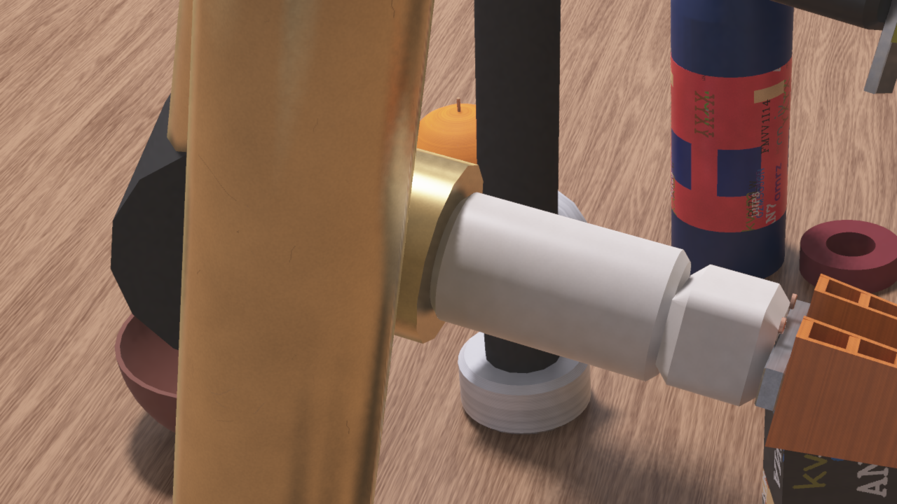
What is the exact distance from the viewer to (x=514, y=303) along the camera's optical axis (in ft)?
1.660

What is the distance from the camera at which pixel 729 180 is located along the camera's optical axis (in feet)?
3.441

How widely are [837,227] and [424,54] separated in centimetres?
73.9

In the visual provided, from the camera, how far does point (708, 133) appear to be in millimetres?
1037

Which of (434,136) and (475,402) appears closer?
(475,402)

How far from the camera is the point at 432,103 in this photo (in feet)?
4.471

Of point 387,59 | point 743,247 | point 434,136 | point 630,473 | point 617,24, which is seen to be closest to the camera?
point 387,59

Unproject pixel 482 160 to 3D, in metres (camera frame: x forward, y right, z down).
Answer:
(0.896, 0.019, -0.050)

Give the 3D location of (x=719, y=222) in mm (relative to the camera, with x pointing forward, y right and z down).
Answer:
(1066, 175, -19)

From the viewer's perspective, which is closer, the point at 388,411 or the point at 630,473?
the point at 630,473

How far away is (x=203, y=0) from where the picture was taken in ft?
1.311

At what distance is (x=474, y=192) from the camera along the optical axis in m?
0.526

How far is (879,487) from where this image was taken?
656 millimetres

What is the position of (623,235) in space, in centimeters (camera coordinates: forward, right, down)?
(51.3, 5.4, -0.5)

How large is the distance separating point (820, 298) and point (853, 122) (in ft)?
2.607

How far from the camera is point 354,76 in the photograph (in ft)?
1.303

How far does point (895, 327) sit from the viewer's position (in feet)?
1.682

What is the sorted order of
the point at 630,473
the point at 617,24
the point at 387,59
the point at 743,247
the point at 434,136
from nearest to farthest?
1. the point at 387,59
2. the point at 630,473
3. the point at 743,247
4. the point at 434,136
5. the point at 617,24

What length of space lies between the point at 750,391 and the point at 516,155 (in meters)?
0.407

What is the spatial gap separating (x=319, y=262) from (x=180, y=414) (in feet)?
0.262

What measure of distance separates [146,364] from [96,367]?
0.243ft

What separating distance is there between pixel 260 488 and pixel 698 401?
0.558 metres

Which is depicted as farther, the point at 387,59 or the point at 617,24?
the point at 617,24
